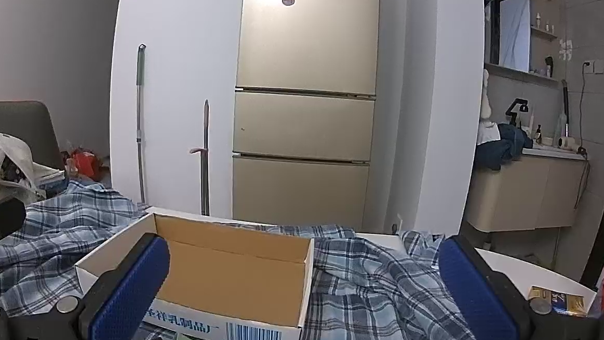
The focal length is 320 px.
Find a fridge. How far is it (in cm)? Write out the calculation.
Location: (304, 100)
Edge pixels: (238, 59), (376, 66)
Apparent size = sqrt((376 - 238)**2 + (66 - 59)**2) = 138 px
True size ~ 50.7 cm
Depth = focal length * true size / apparent size = 320 * 50.7 / 138 = 117.6 cm
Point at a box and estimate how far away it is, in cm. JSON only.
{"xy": [238, 287], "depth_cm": 34.2}
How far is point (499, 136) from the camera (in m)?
1.213
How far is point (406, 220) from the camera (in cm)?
141.0
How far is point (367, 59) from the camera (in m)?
1.124
